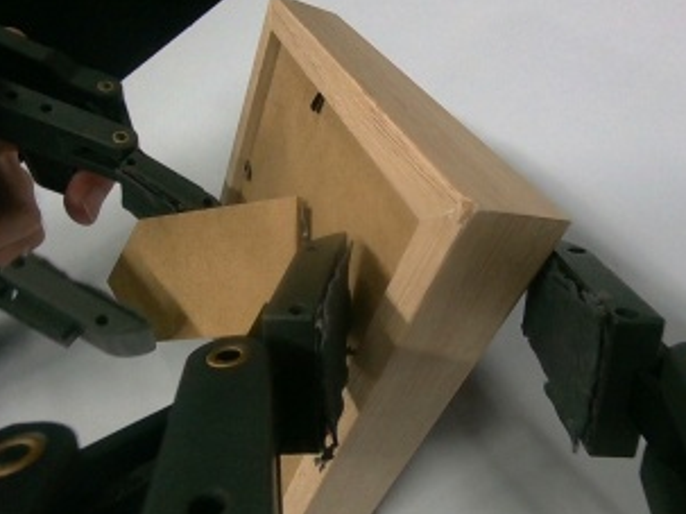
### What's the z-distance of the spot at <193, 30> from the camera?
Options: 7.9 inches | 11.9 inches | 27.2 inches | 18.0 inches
18.0 inches

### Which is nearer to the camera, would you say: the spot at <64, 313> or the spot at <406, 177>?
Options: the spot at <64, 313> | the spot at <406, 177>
the spot at <406, 177>

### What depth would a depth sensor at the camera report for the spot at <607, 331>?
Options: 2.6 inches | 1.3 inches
2.6 inches

